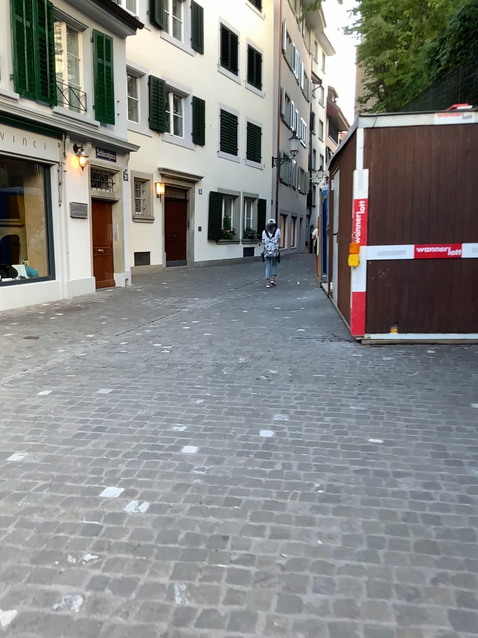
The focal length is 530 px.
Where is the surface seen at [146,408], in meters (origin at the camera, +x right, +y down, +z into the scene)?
(-0.66, 0.70, 3.86)

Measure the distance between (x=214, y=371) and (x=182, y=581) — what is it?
9.59 ft

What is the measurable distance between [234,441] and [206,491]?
635 mm

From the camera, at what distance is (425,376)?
4.50m

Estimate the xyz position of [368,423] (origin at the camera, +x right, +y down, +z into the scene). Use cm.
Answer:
(85, 72, 344)

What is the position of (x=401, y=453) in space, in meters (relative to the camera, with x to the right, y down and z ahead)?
(0.91, 0.79, 2.97)

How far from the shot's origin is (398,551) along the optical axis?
2.09 metres

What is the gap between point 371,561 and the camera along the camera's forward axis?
2.03m

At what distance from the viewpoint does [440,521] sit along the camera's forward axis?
2295 mm

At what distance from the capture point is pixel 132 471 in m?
2.85

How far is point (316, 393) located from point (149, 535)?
2.13 meters

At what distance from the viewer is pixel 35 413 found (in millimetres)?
3775

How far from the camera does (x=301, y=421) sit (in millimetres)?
3525

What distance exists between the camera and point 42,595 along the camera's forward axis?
186 cm

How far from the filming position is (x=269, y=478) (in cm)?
273

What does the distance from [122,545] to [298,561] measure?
2.36 feet

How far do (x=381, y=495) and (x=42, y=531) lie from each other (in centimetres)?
154
